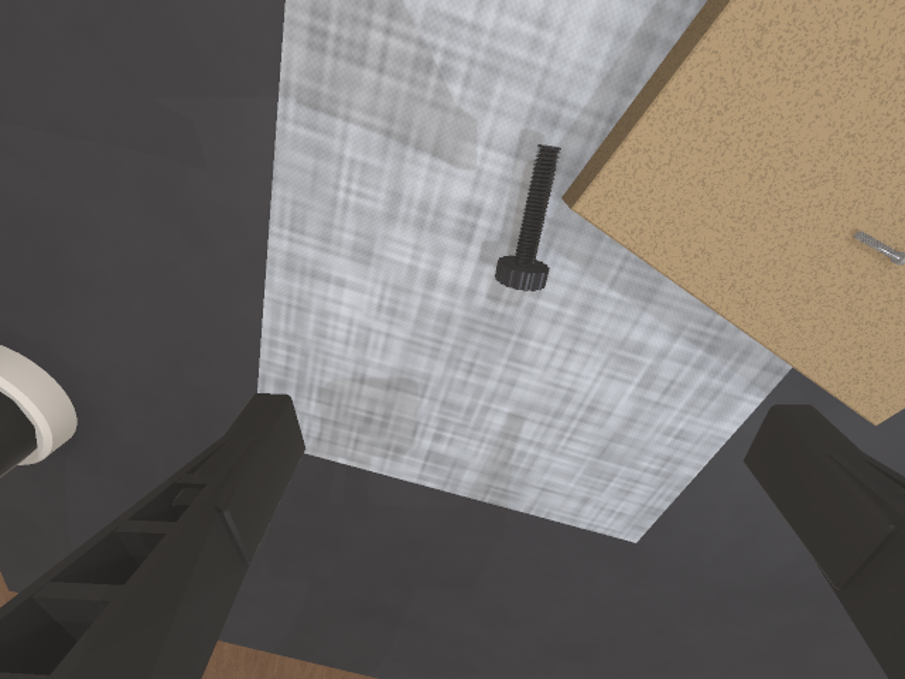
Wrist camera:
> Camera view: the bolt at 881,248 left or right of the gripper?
right
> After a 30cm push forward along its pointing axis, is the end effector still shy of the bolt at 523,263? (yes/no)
no
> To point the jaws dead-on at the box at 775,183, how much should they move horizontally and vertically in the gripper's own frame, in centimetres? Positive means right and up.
10.0, 3.1
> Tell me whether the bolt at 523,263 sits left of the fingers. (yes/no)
no
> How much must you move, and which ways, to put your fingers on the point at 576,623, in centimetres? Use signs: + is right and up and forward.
8.8, -33.6, 11.7
